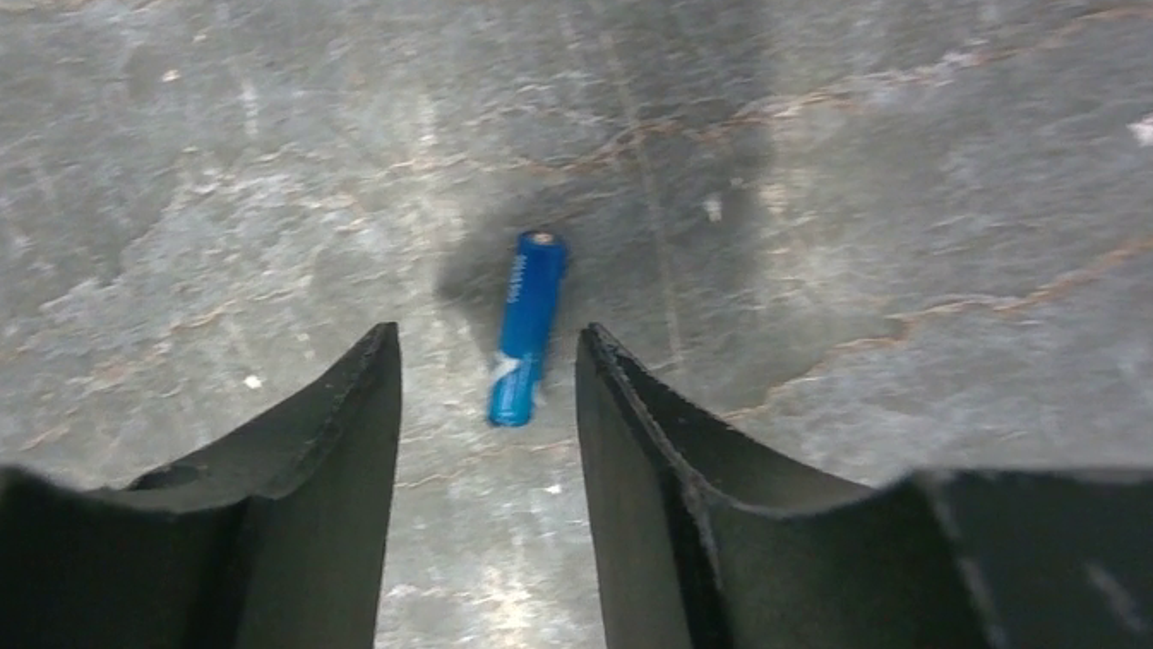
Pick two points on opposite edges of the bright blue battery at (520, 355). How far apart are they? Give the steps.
True size ≈ 4.4 cm
Edges: (507, 426), (545, 233)
Size in pixels = √((545 − 507)² + (426 − 233)²) = 197 px
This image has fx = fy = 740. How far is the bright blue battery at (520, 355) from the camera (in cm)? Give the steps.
Distance = focal length × true size ÷ size in pixels = 740 × 4.4 ÷ 197 = 16.5 cm
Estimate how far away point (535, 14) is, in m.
0.143
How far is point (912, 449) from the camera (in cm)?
15.2
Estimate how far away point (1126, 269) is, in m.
0.133
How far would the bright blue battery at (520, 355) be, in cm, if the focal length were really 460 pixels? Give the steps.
Distance = focal length × true size ÷ size in pixels = 460 × 4.4 ÷ 197 = 10.3 cm
